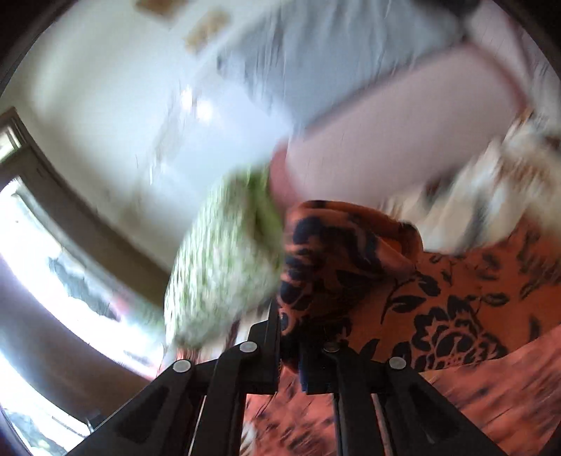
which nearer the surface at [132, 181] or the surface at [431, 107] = the surface at [431, 107]
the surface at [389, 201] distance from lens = 0.391m
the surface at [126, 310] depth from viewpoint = 0.811m
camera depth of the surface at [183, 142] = 0.663m
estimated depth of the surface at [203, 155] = 0.694m
